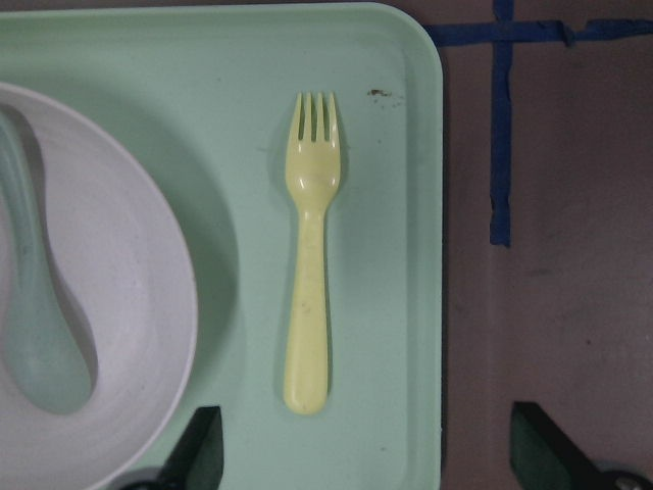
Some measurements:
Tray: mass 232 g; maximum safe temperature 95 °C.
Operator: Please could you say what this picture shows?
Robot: It shows a tray with a fork and a round dish on it, seen from above by a camera near a gripper.
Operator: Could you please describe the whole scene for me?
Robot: A pale green tray sits on a brownish surface, holding a yellow fork and a light-coloured round dish with a greenish utensil resting in it. Strips of blue tape are stuck to the surface at the upper right. Two dark gripper fingers are visible along the bottom edge.
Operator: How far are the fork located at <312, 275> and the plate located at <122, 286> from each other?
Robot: 9.2 centimeters
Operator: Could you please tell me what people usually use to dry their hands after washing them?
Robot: A towel
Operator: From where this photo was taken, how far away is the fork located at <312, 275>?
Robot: 23.4 centimeters
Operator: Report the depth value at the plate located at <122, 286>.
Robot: 22.9 centimeters
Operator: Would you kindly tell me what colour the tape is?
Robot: Dark blue
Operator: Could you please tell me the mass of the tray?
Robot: 232 g
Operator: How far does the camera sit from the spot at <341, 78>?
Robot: 22.5 centimeters
